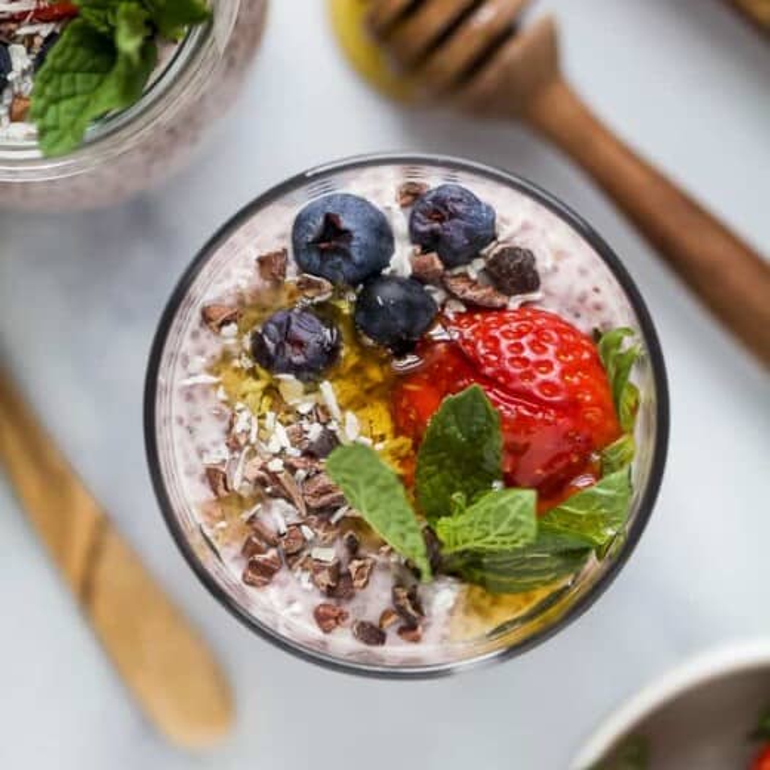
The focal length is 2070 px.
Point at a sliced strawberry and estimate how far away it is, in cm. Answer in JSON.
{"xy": [517, 397], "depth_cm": 29.9}
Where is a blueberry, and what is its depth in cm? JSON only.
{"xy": [342, 239], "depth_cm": 29.7}
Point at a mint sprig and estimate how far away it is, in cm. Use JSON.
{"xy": [484, 510], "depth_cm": 28.8}
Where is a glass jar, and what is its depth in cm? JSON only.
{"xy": [234, 267], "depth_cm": 31.2}
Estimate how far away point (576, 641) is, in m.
0.347
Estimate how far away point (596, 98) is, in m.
0.348
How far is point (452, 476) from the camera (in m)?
0.294
